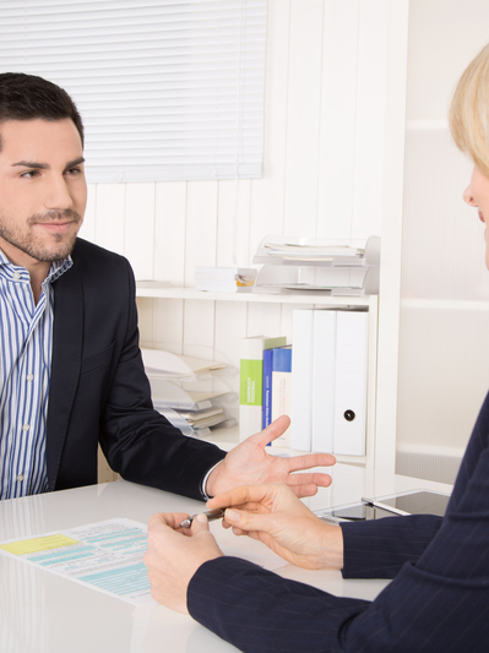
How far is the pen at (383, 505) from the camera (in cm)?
134.8
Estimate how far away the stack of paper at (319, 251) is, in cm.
215.4
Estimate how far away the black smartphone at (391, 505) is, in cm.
135.3
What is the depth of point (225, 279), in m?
2.320
